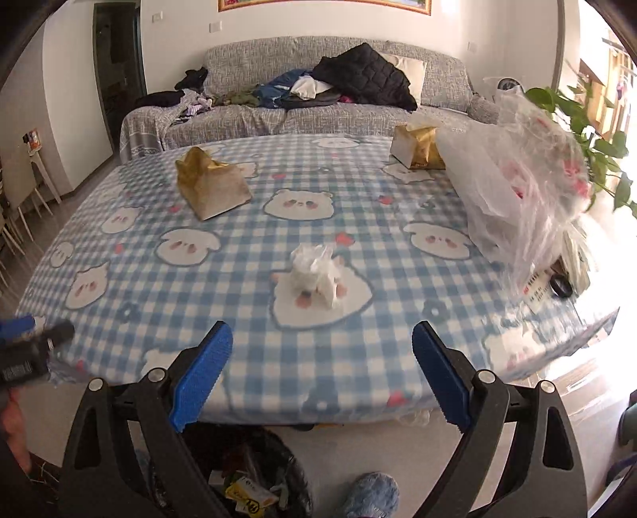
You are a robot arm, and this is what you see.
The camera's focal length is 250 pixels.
How far back from the spot at column 217, row 363 is the crumpled wrapper near column 315, row 271 along the optical axis? Answer in cm. around 13.0 centimetres
Camera-to-table near column 239, row 359 range? Answer in cm. around 19.2 centimetres
Determine whether the sofa near column 247, row 120 is located at a distance greater than 200 centimetres from the camera. no
how far away is the plastic bag near column 518, row 179 from the camera in this shot
Answer in cm. around 22.1 centimetres
Tell me the distance from the camera to the spot at column 490, row 80. Answer in cm. around 117.3 centimetres
Which one is more in the foreground, the spot at column 433, row 120 or the spot at column 312, row 49? the spot at column 433, row 120
Estimate how far from the lens the spot at column 332, row 67 is. Answer in cm. around 102.8 centimetres
